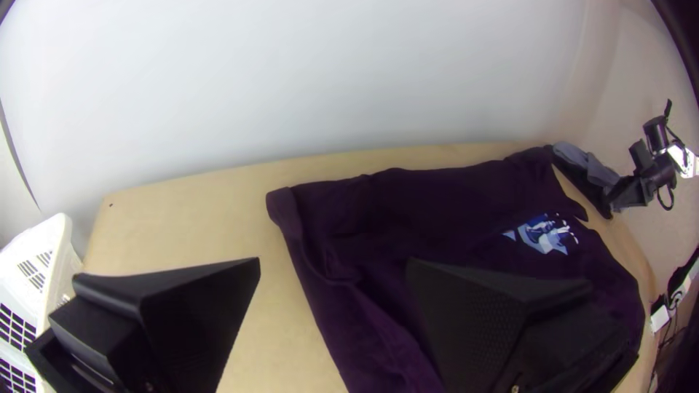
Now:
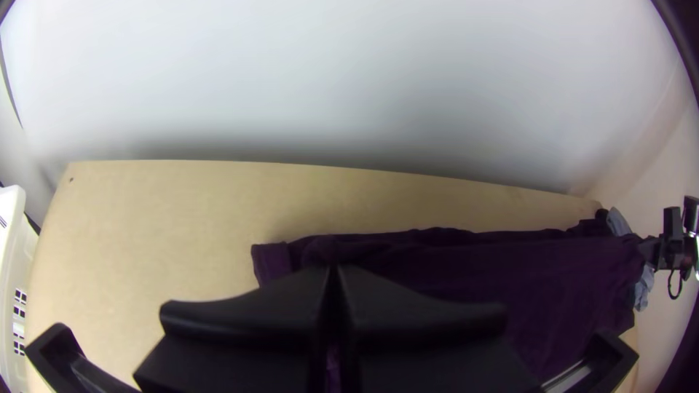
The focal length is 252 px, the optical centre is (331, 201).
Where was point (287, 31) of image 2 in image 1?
[255, 78]
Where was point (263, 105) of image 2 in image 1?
[247, 134]
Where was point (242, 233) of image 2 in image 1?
[256, 201]
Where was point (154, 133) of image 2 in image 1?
[165, 172]
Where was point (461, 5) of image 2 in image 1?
[364, 28]
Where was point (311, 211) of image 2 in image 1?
[297, 182]
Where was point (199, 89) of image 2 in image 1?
[199, 130]
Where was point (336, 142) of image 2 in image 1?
[304, 151]
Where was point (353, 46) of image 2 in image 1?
[299, 78]
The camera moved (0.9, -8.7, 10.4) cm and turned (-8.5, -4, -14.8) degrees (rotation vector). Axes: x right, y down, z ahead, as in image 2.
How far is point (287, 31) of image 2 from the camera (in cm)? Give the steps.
Match in image 1: (255, 78)
Lens distortion: too large to triangulate
Depth by eye ≈ 21.9 cm
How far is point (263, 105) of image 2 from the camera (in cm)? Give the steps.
Match in image 1: (247, 134)
Lens distortion: too large to triangulate
Depth by eye ≈ 29.3 cm
